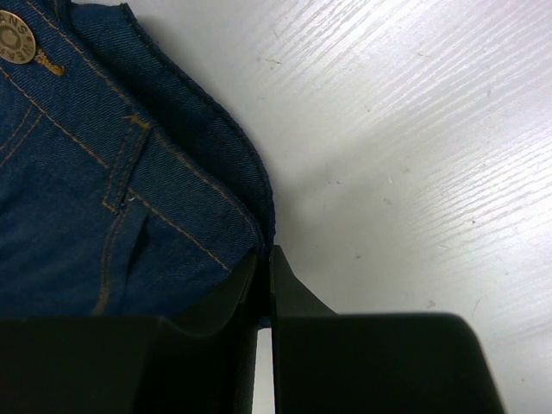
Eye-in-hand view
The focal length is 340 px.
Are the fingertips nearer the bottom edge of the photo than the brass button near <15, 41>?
yes
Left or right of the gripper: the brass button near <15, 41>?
left
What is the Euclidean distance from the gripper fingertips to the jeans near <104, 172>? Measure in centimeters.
9.6
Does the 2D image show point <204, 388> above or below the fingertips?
below
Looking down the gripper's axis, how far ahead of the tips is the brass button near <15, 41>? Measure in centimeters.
8.0
